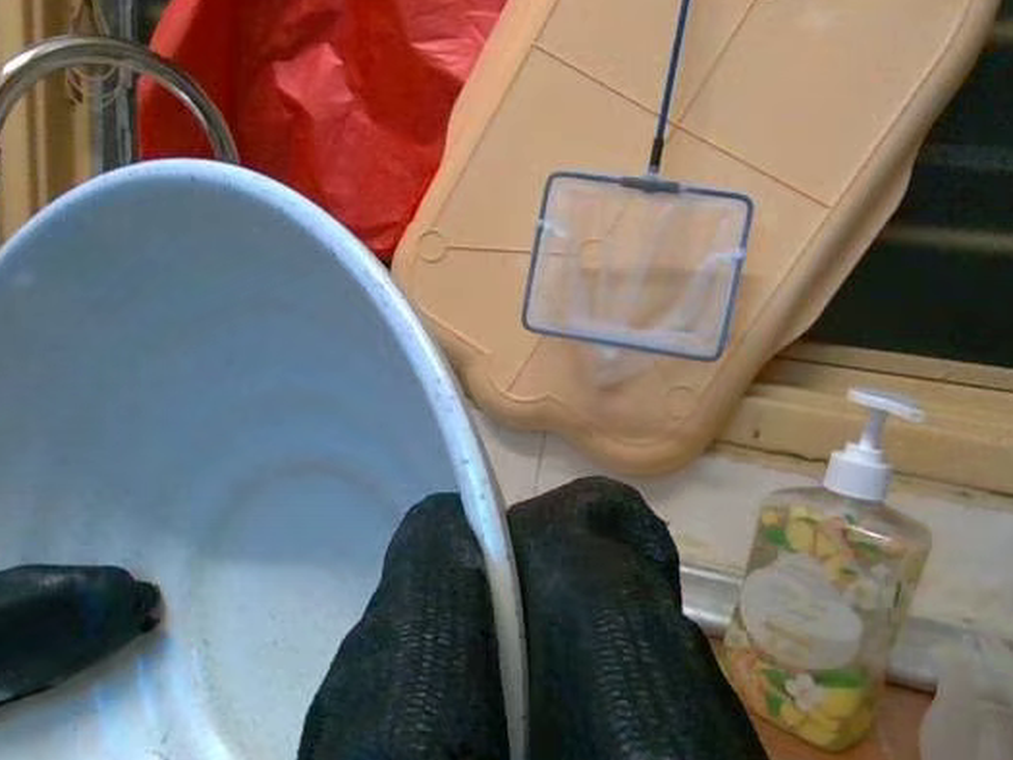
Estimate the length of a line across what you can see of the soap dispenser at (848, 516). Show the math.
Physical span ~ 18.4 cm
Edges: (780, 726), (889, 394)
Span in the image = sqrt((889 - 780)**2 + (726 - 394)**2) = 349 px
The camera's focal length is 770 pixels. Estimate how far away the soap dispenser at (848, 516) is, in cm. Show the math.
Distance = focal length * physical span / span in the image = 770 * 18.4 / 349 = 40.6 cm
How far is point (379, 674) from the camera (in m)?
0.063
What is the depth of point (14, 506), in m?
0.182
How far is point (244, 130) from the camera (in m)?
0.641
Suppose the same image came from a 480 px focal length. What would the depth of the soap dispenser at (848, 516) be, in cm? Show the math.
Distance = focal length * physical span / span in the image = 480 * 18.4 / 349 = 25.3 cm
